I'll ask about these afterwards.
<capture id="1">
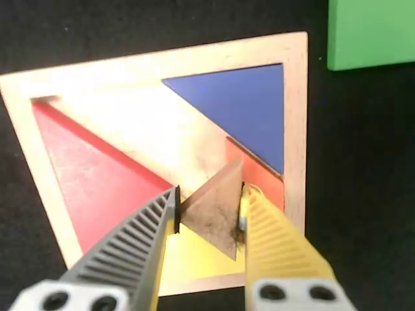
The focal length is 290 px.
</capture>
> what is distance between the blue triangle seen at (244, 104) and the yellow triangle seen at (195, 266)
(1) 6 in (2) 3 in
2
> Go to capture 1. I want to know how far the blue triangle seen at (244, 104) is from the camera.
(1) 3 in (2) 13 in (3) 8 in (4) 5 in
4
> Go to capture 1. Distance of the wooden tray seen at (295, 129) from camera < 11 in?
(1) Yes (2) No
1
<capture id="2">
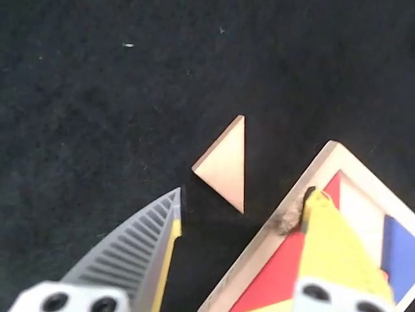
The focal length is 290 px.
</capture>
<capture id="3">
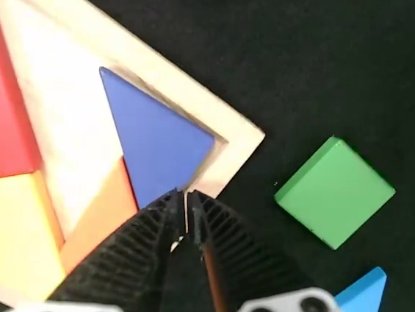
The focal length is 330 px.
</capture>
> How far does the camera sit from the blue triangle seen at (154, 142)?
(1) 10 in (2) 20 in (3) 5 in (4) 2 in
3
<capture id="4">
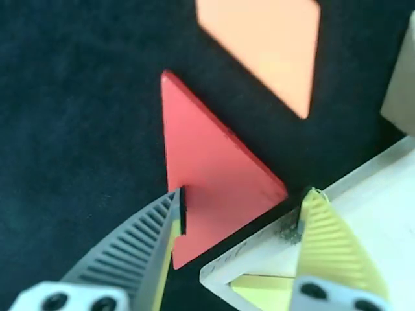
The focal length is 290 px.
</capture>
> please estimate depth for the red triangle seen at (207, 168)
5 in.
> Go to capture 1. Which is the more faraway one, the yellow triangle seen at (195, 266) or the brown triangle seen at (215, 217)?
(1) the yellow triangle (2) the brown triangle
1
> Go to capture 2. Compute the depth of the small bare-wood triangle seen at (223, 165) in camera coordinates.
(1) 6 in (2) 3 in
1
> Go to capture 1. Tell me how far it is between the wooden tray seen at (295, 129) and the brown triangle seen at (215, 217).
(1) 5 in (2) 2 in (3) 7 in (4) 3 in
2
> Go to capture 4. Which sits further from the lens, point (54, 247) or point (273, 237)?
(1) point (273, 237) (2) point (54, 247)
2
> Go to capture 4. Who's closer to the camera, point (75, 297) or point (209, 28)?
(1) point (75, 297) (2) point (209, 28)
1
